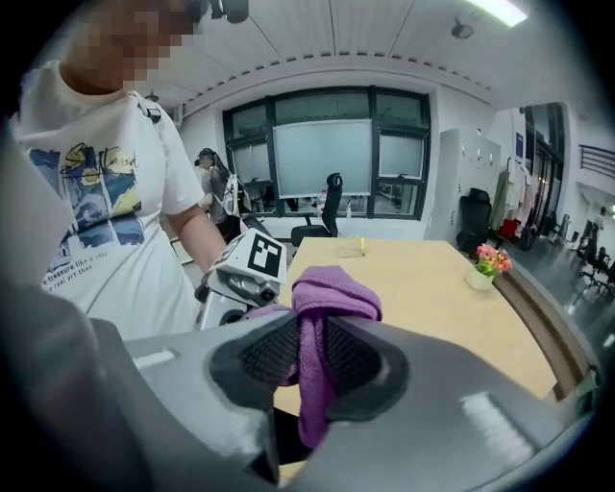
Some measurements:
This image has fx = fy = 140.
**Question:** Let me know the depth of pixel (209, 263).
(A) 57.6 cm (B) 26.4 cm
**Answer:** B

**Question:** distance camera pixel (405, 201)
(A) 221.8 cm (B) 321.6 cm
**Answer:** A

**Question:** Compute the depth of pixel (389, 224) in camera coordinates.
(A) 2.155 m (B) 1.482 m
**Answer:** A

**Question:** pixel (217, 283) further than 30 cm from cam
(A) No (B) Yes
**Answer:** A

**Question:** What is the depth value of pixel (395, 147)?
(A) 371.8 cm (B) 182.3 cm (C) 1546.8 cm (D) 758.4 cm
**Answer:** B

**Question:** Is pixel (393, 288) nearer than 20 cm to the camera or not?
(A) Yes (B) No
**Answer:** B

